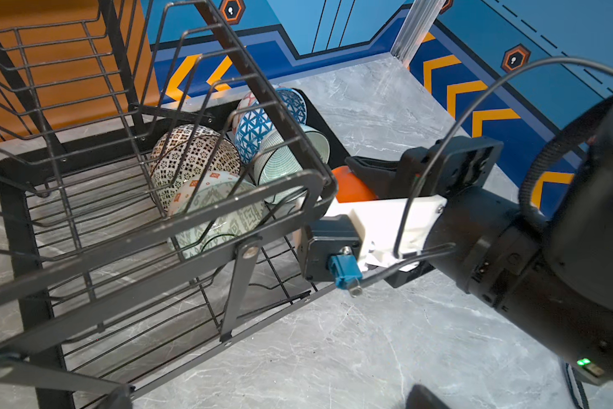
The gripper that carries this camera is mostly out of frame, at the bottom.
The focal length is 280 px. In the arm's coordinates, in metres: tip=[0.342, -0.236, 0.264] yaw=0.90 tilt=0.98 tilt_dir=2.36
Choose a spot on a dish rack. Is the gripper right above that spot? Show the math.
Dish rack: pixel (105, 316)
Going straight down, the gripper lands at: (231, 406)
Error right in the picture ≈ -0.066 m
Error up in the picture ≈ 0.032 m
Picture right, in the arm's axes = (cos(yaw), sin(yaw)) = (cos(0.90), sin(0.90)) = (0.622, 0.783)
Picture up, in the arm's axes = (-sin(yaw), cos(yaw)) = (-0.783, 0.622)
Move = error right * picture right + error up * picture up = -0.066 * (0.622, 0.783) + 0.032 * (-0.783, 0.622) = (-0.066, -0.032) m
Target = tip + move = (0.342, -0.236) + (-0.066, -0.032) = (0.276, -0.268) m
Distance to move = sqrt((-0.066)^2 + (-0.032)^2) = 0.073 m
Lined up (within 0.02 m)? 0.073 >= 0.02, so no
